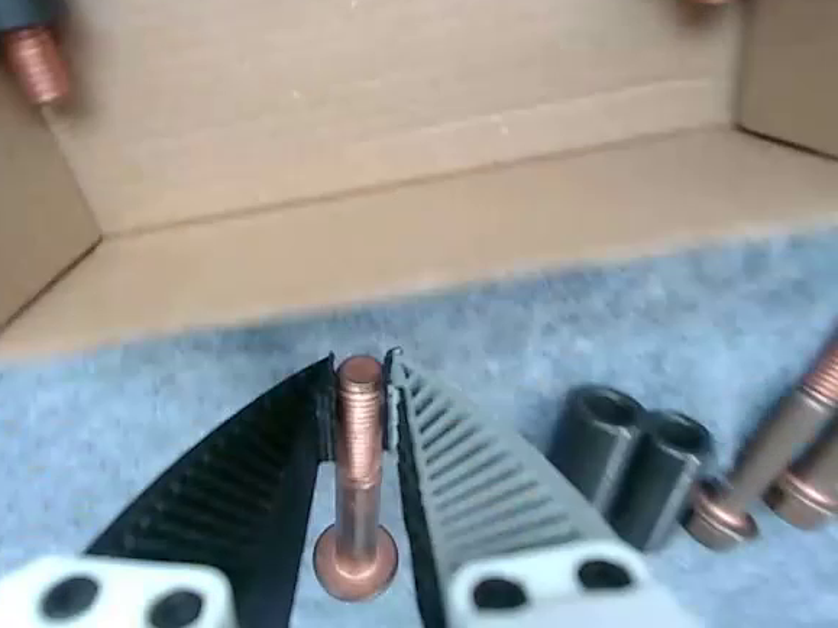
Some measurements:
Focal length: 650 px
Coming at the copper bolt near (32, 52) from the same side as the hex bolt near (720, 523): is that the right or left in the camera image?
Right.
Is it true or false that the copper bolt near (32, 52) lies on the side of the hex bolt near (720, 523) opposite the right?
True.
